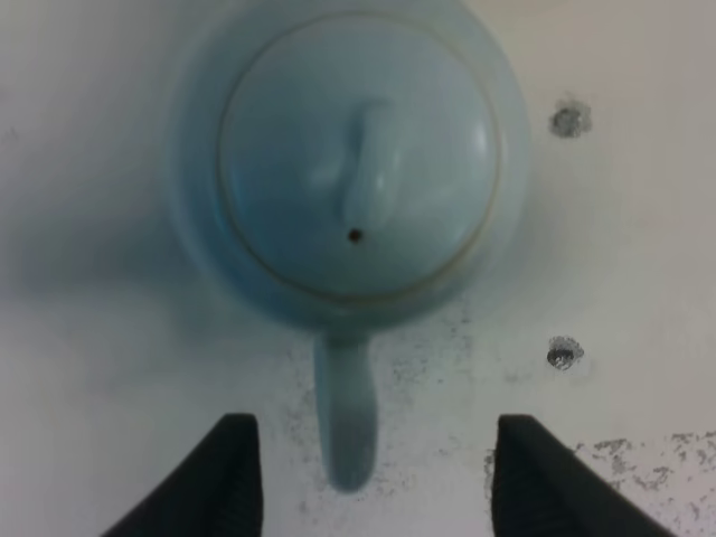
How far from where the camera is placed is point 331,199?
0.356 feet

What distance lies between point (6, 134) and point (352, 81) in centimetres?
10.5

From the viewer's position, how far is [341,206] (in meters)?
0.109

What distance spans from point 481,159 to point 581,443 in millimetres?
134

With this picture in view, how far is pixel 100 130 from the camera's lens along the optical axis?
6.73 inches

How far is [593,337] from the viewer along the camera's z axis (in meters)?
0.207

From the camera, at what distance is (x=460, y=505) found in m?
0.213

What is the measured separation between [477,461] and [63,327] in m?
0.126

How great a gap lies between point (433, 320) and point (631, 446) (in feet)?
0.263

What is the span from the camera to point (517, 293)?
200 mm

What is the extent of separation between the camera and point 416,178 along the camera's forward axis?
0.109 metres

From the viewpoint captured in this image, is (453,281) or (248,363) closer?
(453,281)

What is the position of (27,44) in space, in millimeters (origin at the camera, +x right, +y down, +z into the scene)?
(-81, -55, 164)

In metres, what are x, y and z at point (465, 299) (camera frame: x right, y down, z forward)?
(0.030, 0.007, 0.198)

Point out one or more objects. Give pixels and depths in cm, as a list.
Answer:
- teapot (358, 168): 10.6 cm

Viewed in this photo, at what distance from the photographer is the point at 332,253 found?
113 millimetres

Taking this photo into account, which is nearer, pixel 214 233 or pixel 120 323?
pixel 214 233

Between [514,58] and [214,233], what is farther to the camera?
[514,58]
